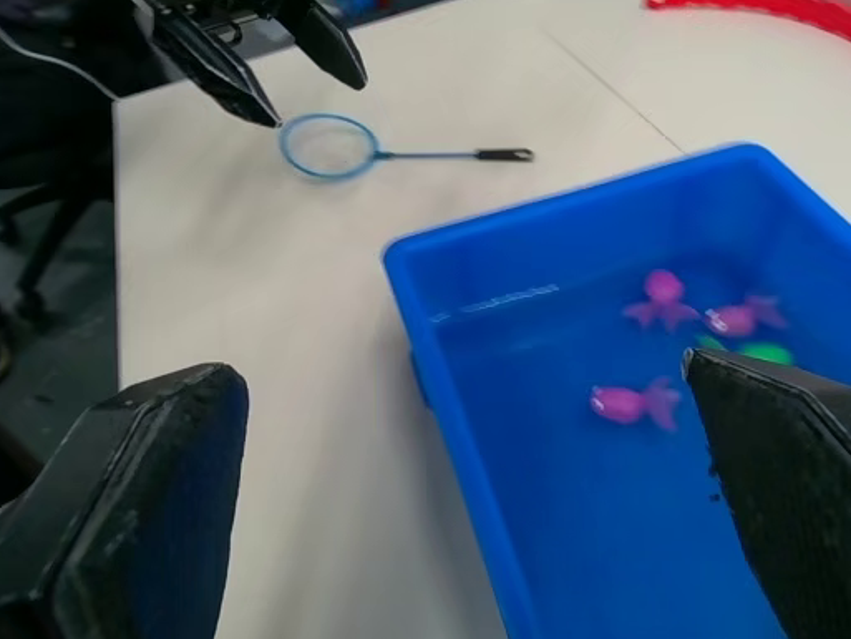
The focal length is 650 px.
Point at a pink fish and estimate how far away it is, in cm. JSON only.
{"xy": [622, 405], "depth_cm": 29.7}
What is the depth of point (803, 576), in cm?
7.1
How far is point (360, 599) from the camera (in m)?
0.277
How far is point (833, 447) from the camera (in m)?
0.066
